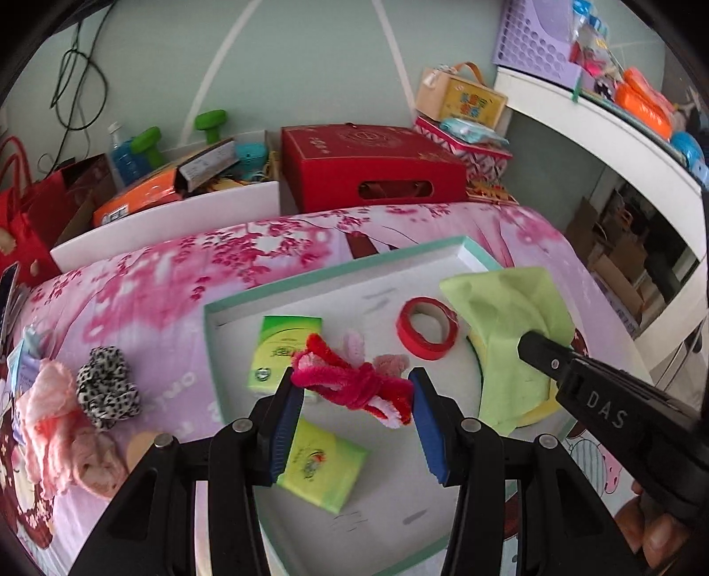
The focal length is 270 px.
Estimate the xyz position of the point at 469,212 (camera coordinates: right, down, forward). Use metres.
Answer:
(0.187, -0.149, 0.394)

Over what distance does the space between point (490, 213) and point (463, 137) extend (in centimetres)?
22.9

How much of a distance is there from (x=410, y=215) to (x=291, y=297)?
0.219 m

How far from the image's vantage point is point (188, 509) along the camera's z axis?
0.049m

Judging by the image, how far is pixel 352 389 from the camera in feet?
0.350

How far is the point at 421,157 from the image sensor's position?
1.447 feet

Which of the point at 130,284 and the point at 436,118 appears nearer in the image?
the point at 130,284

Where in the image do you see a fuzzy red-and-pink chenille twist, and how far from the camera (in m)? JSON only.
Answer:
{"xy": [350, 383], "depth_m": 0.106}

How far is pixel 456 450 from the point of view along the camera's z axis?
6.8cm

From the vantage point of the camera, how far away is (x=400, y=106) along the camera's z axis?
0.563m

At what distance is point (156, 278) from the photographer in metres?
0.252

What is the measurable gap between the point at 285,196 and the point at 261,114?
0.798ft

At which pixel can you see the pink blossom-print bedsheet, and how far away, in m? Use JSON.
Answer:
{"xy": [177, 274], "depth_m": 0.259}

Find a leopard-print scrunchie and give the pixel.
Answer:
(109, 388)

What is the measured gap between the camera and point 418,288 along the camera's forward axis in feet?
0.910

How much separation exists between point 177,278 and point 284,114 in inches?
18.81

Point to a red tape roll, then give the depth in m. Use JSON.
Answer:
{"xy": [428, 328], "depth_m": 0.246}

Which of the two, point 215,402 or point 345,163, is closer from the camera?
point 215,402

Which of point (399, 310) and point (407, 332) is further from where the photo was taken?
point (399, 310)

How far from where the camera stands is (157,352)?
20.0cm

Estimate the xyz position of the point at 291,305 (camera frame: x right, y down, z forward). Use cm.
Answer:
(-5.7, 0.0, 24.8)
